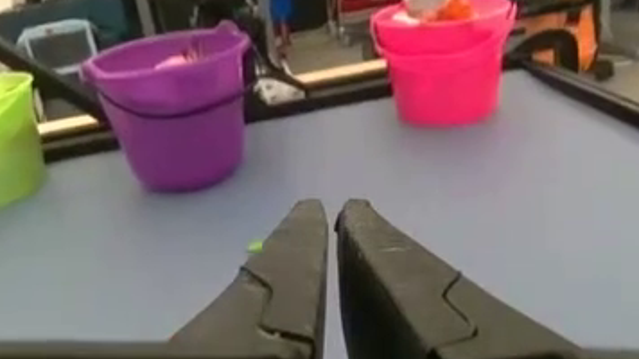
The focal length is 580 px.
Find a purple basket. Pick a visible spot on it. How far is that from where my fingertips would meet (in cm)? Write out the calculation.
Where the fingertips would meet: pixel (335, 218), depth ≈ 10.9 cm
Purple basket: pixel (173, 106), depth ≈ 51.5 cm
Forward = object depth - fingertip depth = 51.5 - 10.9 = 40.6 cm
Right of the fingertips ≈ -10.4 cm
Down from the fingertips ≈ -2.9 cm
Straight-line distance = √(forward² + right² + down²) = √(40.6² + (-10.4)² + (-2.9)²) = 42.0 cm
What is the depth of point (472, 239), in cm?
42.1
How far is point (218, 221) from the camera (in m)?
0.505
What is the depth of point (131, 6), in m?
2.660
